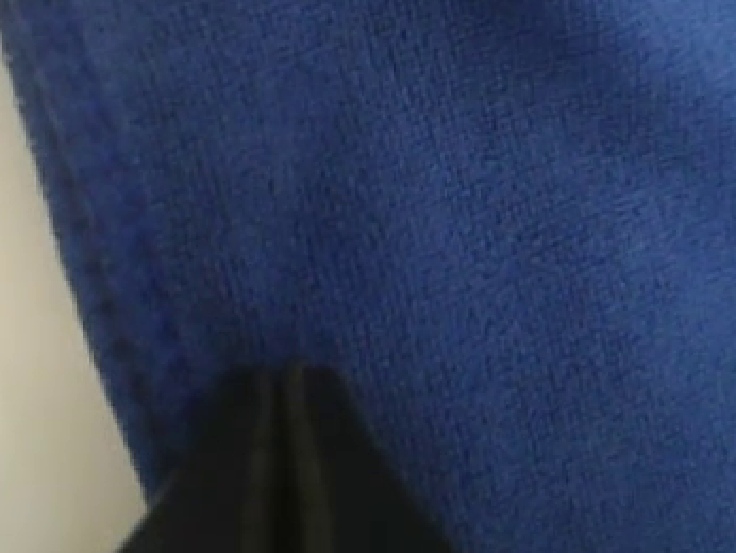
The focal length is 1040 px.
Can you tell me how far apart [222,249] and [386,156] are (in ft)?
0.08

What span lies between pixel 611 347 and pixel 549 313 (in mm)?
10

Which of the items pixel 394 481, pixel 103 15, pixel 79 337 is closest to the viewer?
pixel 394 481

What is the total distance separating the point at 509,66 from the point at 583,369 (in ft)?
0.13

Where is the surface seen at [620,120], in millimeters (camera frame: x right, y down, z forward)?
(32, -20, 138)

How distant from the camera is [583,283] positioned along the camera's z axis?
0.456 feet

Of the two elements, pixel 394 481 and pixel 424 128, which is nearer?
pixel 394 481

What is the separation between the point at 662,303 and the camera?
14.4 centimetres

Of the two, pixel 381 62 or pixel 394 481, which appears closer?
pixel 394 481

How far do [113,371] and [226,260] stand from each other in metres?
0.02

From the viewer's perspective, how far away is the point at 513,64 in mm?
132

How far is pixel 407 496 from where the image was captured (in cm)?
9.2

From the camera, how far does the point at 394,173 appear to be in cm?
12.8

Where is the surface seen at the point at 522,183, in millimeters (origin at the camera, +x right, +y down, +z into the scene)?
(19, -12, 134)

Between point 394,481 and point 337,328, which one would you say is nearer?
point 394,481

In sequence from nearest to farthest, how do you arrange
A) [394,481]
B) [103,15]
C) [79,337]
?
[394,481]
[103,15]
[79,337]

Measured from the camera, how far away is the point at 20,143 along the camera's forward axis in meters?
0.14

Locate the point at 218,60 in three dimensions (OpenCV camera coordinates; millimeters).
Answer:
(-17, -25, 119)

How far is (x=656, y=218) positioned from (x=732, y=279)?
0.01m

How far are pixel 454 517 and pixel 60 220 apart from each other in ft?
0.20

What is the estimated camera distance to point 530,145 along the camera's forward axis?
134mm

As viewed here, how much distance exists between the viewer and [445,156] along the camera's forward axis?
0.13m

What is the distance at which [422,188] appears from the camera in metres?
0.13
